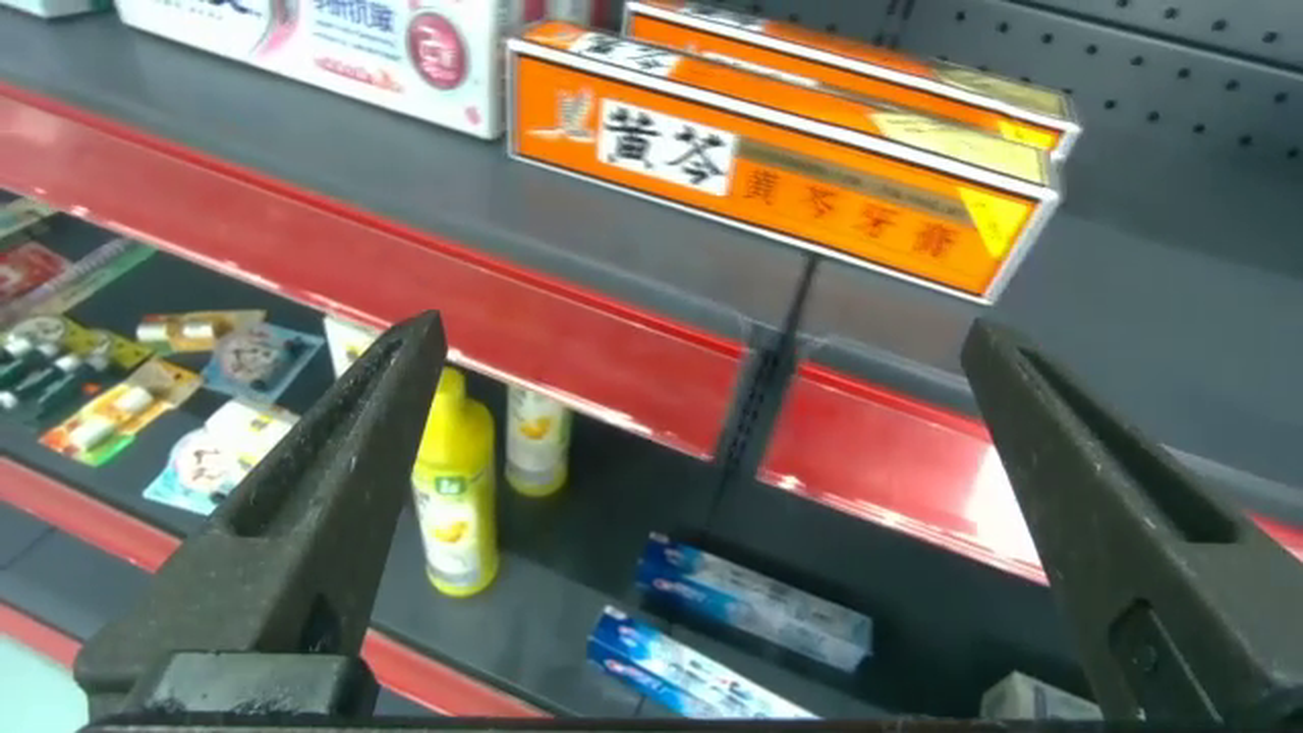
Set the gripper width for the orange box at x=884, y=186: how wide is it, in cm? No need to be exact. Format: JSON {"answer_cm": 5}
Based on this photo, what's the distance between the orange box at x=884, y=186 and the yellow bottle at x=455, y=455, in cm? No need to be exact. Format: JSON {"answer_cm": 32}
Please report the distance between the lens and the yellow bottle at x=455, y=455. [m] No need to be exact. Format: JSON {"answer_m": 0.44}
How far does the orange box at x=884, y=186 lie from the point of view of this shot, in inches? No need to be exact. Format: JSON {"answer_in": 9}
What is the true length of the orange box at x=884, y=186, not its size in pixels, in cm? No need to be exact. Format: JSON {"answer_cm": 19}
